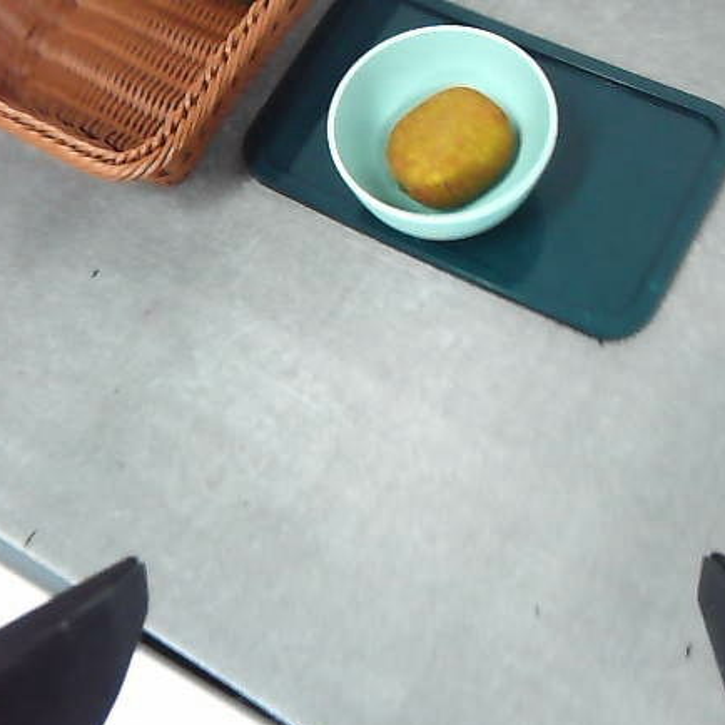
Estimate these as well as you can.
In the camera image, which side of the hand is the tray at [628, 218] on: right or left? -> right
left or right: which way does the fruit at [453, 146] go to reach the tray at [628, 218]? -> right
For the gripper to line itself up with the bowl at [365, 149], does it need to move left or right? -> left
